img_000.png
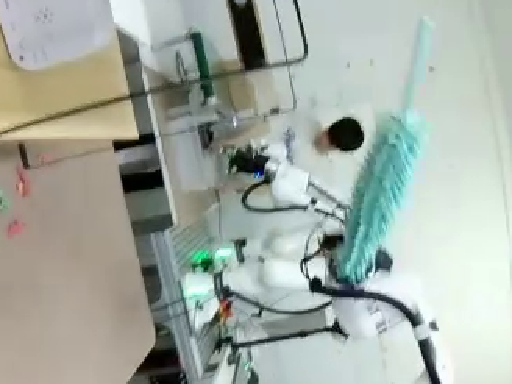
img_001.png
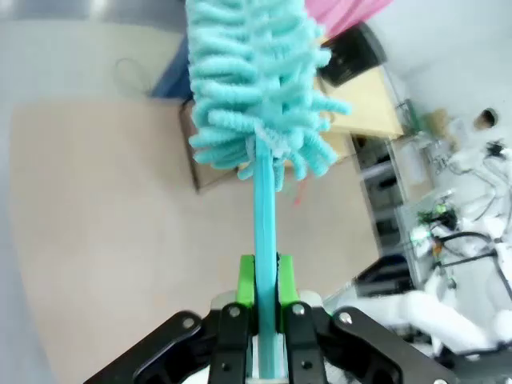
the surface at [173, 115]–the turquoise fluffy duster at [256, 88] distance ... 1.9 feet
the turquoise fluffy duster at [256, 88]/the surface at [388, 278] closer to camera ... The turquoise fluffy duster at [256, 88]
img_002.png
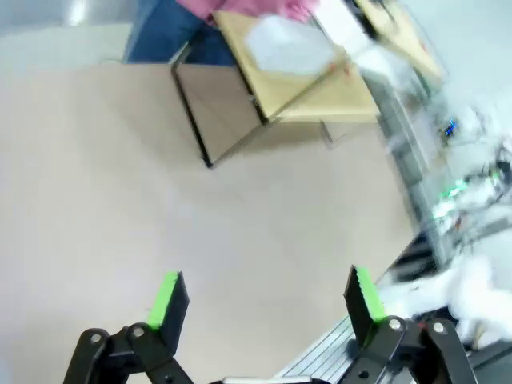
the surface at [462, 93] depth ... 8.4 feet
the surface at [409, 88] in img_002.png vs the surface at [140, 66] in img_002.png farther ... The surface at [409, 88] in img_002.png
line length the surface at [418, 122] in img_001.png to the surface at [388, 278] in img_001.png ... 4.2 feet
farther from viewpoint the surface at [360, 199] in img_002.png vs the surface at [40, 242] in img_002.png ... The surface at [360, 199] in img_002.png
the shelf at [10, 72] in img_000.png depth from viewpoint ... 1.2 feet
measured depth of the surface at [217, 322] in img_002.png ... 1.3 feet
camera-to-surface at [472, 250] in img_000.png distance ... 11.8 feet
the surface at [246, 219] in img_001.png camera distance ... 2.4 feet
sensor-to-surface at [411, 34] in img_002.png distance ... 1.3 feet
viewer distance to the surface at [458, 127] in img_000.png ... 11.7 feet
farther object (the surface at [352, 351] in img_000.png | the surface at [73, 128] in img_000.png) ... The surface at [352, 351] in img_000.png
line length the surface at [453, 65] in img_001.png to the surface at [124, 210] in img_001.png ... 12.3 feet
